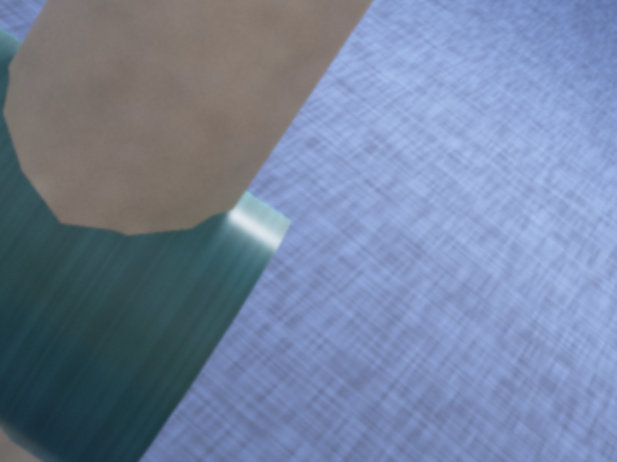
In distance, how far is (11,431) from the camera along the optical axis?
42.6cm

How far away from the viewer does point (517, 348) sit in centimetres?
91.3

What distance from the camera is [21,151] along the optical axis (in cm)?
39.7

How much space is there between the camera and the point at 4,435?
0.434 meters

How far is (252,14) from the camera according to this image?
372 mm

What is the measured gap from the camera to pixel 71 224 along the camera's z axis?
0.397m

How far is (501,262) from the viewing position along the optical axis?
100.4 centimetres

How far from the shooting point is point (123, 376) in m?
0.398
